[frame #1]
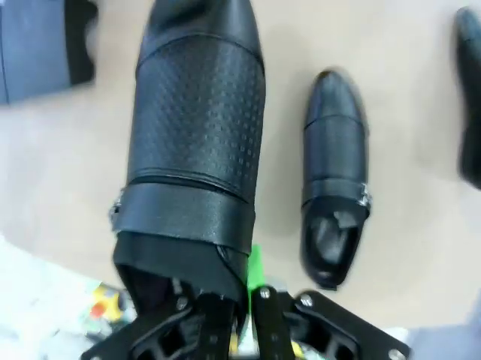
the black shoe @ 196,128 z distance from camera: 10.8 cm.
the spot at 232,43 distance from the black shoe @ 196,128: 4.6 cm.
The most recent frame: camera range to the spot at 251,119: 12.0 cm.
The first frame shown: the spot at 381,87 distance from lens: 31.3 cm.
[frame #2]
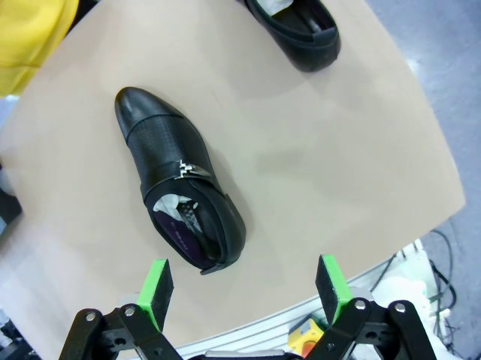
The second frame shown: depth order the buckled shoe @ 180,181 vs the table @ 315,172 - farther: The table.
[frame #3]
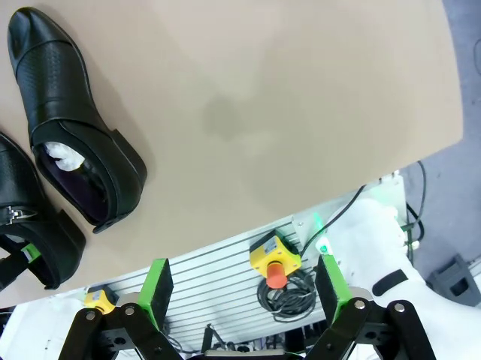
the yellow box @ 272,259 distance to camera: 50.5 cm.
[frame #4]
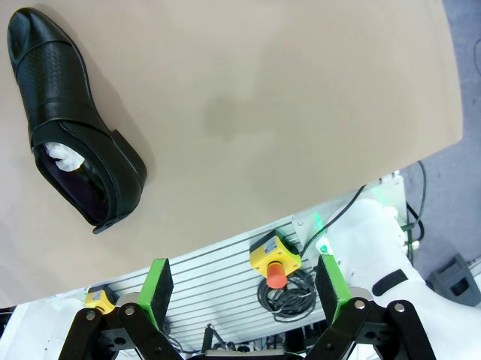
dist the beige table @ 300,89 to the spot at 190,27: 13.0 cm.
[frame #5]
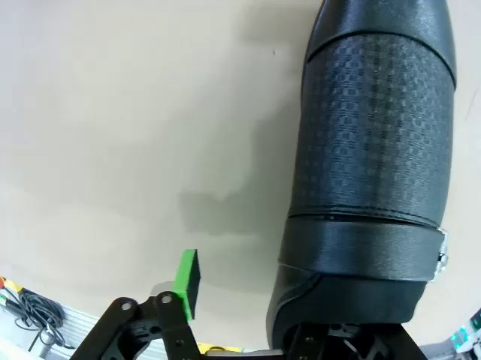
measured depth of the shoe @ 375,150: 8.9 cm.
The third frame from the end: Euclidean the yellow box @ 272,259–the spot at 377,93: 35.1 cm.
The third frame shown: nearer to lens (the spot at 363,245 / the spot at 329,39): The spot at 329,39.
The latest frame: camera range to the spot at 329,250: 9.6 cm.
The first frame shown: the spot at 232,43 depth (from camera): 11.6 cm.
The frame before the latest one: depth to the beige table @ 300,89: 27.2 cm.
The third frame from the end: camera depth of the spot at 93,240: 37.4 cm.
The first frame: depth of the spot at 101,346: 7.0 cm.
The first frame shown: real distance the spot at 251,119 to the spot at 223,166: 2.8 cm.
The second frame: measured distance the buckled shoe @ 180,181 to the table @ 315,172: 17.2 cm.
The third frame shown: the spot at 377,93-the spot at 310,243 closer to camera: The spot at 377,93.
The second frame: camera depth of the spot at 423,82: 102.0 cm.
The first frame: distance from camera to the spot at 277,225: 38.5 cm.
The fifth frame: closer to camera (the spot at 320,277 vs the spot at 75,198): The spot at 320,277.
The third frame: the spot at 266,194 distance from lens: 33.8 cm.
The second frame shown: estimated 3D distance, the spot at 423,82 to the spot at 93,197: 136.8 cm.
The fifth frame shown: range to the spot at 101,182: 17.8 cm.
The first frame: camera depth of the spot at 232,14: 11.8 cm.
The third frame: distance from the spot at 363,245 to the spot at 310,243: 13.0 cm.
